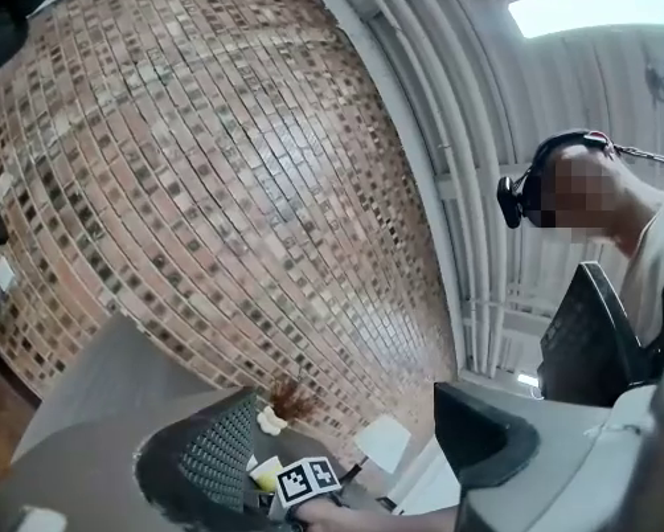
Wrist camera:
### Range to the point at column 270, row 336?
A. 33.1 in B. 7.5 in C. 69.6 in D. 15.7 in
A

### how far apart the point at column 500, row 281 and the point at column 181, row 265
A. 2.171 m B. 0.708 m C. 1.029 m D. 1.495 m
A

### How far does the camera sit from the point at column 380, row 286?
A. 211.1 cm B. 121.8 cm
B

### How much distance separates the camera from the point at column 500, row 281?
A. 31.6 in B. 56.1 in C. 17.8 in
B

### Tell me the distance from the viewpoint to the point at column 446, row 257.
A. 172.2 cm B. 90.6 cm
A

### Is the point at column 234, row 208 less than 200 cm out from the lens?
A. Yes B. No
A

